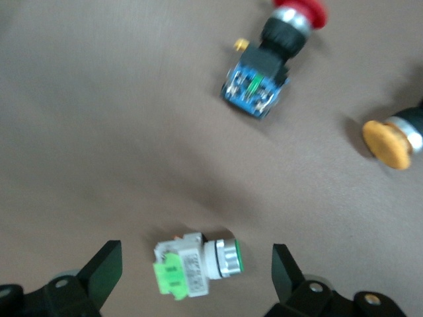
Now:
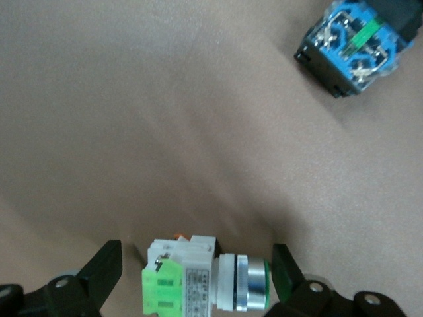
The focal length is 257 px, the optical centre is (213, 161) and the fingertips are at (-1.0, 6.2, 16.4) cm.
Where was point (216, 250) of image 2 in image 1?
[202, 241]
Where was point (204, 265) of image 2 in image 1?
[194, 251]
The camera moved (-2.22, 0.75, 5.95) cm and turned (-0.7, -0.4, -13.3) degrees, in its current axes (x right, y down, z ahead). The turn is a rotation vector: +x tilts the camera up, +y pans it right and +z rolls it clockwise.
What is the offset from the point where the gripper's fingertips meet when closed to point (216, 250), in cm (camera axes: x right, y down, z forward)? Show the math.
Match in image 1: (202, 241)
Lens distortion: small
Corrected for the turn = (202, 241) rotated by (0.7, 0.4, 13.3) degrees = (186, 233)
Disparity in x = 186 - 216 = -30 px
Pixels from centre = 186 - 213 = -27 px
Depth = (focal length · move right - pixels from centre · move ahead) / disparity = (257 · (-2.22) - (-27) · 5.95) / (-30) = (-570.54 - (-160.65)) / (-30) = -409.89 / (-30) = 13.7 cm
Right of the camera = (x - centre x) · depth / focal length = (216 - 213) · 13.7 / 257 = 0.2 cm
Down from the camera = (y - centre y) · depth / focal length = (250 - 161) · 13.7 / 257 = 4.7 cm
Offset = (right, down, depth) - fingertips = (0.2, 4.7, 13.7) - (-1.0, 6.2, 16.4) = (1.2, -1.5, -2.7) cm
Between the fingers? maybe
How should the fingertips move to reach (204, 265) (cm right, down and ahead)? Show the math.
Match in image 1: (194, 251)
Lens distortion: small
Corrected for the turn = (194, 251) rotated by (0.7, 0.4, 13.3) degrees = (176, 241)
Disparity in x = 176 - 204 = -28 px
Pixels from centre = 176 - 213 = -37 px
Depth = (focal length · move right - pixels from centre · move ahead) / disparity = (257 · (-2.22) - (-37) · 5.95) / (-28) = (-570.54 - (-220.15)) / (-28) = -350.39 / (-28) = 12.5 cm
Right of the camera = (x - centre x) · depth / focal length = (204 - 213) · 12.5 / 257 = -0.4 cm
Down from the camera = (y - centre y) · depth / focal length = (265 - 161) · 12.5 / 257 = 5.1 cm
Offset = (right, down, depth) - fingertips = (-0.4, 5.1, 12.5) - (-1.0, 6.2, 16.4) = (0.6, -1.1, -3.9) cm
Between the fingers? maybe
